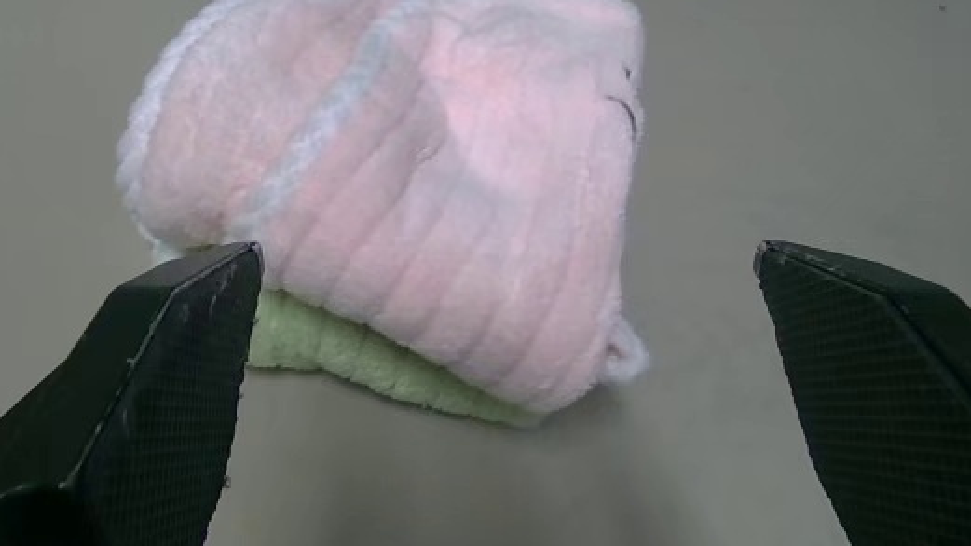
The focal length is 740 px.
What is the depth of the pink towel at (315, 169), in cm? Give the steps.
True size ≈ 13.3 cm
Opposite edges: (120, 145), (625, 207)
Apparent size = √((625 - 120)² + (207 - 145)²) = 509 px
Depth = focal length × true size / apparent size = 740 × 13.3 / 509 = 19.3 cm
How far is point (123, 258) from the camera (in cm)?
24.1
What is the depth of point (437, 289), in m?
0.18
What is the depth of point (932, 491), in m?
0.07
